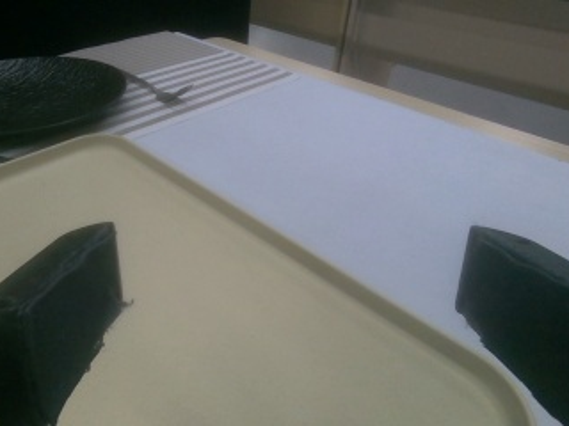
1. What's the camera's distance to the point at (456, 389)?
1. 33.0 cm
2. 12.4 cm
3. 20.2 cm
3
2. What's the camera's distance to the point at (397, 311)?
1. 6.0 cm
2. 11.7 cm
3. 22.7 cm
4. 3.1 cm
3
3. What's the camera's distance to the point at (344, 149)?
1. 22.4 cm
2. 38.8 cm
2
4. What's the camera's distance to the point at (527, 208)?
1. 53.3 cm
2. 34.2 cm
2
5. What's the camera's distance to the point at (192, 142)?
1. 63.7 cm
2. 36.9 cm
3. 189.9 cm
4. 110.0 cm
2
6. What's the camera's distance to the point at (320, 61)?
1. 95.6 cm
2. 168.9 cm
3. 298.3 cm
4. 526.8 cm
2
